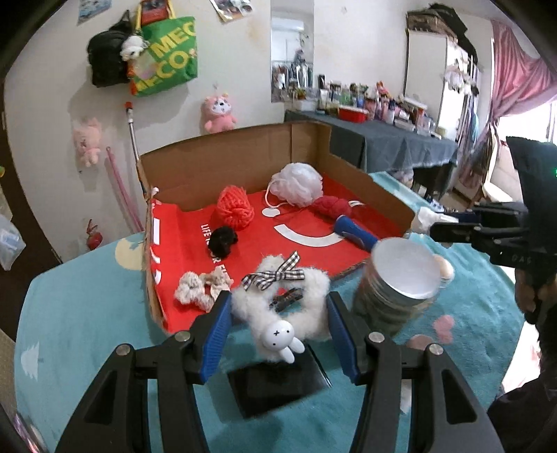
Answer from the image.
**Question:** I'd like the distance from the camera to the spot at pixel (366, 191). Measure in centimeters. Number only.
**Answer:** 34.8

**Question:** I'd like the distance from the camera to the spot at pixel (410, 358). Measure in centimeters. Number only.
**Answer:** 6.2

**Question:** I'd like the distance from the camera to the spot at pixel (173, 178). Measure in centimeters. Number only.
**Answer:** 32.6

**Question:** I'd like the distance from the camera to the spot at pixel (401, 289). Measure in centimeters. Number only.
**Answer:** 11.3

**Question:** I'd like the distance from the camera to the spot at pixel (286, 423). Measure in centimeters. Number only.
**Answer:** 14.5

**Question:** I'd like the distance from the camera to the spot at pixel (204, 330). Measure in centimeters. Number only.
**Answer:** 7.9

